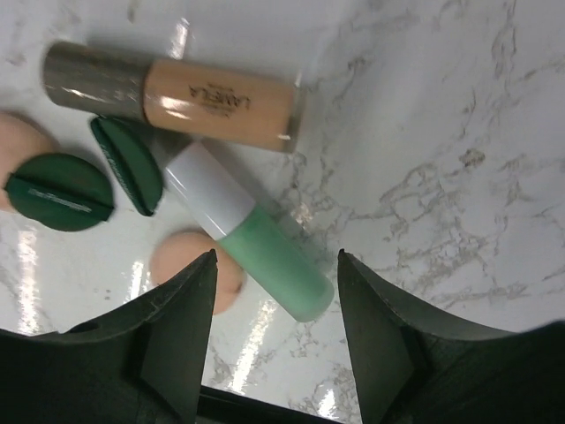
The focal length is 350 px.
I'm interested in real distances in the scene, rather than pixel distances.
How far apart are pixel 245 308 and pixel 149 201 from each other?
0.101 meters

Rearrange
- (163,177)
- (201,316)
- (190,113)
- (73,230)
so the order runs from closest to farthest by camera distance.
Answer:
1. (201,316)
2. (190,113)
3. (163,177)
4. (73,230)

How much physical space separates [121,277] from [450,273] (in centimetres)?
21.4

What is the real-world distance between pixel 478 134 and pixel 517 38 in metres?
0.046

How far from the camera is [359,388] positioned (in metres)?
0.110

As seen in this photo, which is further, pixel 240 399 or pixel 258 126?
pixel 240 399

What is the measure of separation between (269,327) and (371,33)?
0.190 meters

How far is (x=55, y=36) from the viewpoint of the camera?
17.1 centimetres

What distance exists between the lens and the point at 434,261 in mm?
212

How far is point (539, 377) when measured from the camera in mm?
39

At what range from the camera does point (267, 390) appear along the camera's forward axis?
26.8 centimetres

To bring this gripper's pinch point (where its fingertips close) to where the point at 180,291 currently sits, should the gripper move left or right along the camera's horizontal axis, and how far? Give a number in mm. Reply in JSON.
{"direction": "left", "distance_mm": 27}

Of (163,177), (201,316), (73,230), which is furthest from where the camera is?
(73,230)

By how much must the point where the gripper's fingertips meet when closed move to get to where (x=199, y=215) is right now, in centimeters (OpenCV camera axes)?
(-4.1, -1.9, 3.2)

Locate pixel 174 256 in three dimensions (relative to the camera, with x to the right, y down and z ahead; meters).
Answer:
(-0.064, 0.026, 0.206)

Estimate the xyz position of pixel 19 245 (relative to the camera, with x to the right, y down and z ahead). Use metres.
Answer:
(-0.171, 0.021, 0.224)

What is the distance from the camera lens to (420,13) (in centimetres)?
15.9

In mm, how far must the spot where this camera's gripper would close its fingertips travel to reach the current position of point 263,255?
34

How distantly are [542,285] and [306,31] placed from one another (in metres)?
0.209

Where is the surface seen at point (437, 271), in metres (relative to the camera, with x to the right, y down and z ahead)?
(0.098, 0.037, 0.215)

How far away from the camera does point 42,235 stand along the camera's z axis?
0.220 meters

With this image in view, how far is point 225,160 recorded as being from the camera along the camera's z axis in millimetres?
192

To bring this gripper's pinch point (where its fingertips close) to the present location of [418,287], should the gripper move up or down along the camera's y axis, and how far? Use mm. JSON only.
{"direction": "down", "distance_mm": 27}

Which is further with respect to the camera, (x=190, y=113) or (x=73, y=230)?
(x=73, y=230)

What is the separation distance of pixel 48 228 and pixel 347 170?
0.189m

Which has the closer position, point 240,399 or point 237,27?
point 237,27

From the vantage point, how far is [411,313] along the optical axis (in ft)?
0.273
